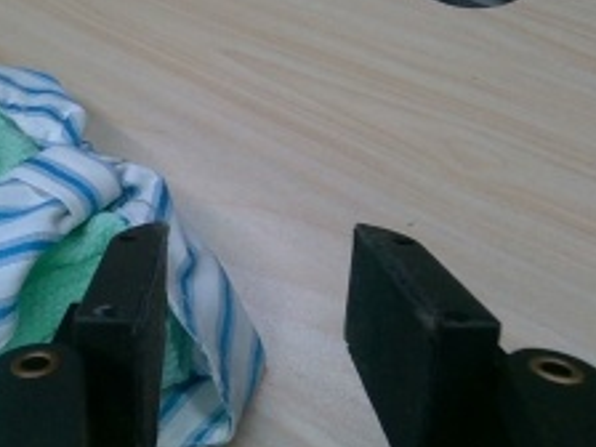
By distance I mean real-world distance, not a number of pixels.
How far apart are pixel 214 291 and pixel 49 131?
0.242ft

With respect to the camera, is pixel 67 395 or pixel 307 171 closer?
pixel 67 395

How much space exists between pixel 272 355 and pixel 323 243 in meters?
0.04

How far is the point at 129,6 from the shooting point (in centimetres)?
25.2

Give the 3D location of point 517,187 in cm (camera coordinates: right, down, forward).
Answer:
(6.9, -1.2, 20.0)

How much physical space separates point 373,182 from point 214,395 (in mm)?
90

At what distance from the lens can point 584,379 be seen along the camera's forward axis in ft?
0.24

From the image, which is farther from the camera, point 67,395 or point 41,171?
point 41,171

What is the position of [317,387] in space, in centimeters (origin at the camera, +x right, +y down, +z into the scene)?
(0.5, 4.5, 16.3)

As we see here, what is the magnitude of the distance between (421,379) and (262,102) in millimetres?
160

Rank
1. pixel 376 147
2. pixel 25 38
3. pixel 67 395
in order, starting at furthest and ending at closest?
pixel 25 38 → pixel 376 147 → pixel 67 395

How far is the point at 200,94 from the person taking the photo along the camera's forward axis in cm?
22.2

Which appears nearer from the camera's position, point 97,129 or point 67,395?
point 67,395

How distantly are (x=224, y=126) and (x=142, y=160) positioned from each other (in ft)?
0.11

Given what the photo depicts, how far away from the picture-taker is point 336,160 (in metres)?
0.20

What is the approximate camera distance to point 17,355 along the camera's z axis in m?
0.07

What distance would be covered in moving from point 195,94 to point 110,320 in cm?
16.7

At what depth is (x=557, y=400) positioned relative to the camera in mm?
68

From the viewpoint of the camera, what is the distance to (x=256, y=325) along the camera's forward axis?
172 mm

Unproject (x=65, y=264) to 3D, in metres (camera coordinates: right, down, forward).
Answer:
(-0.063, 0.011, 0.148)

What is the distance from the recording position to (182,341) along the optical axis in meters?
0.15

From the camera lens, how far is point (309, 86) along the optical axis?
0.736 ft

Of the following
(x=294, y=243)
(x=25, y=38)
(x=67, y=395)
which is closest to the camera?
(x=67, y=395)
